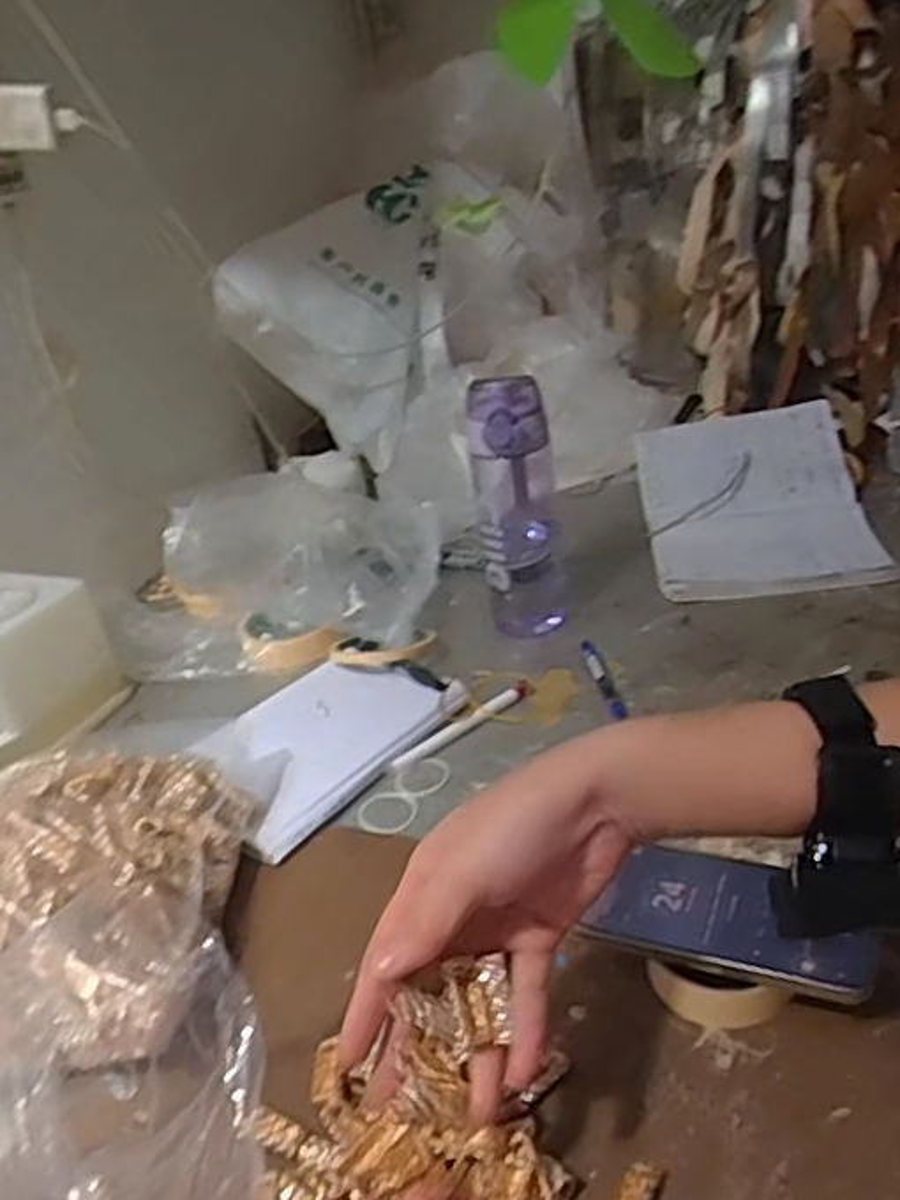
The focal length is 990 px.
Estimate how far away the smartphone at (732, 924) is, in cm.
52.3
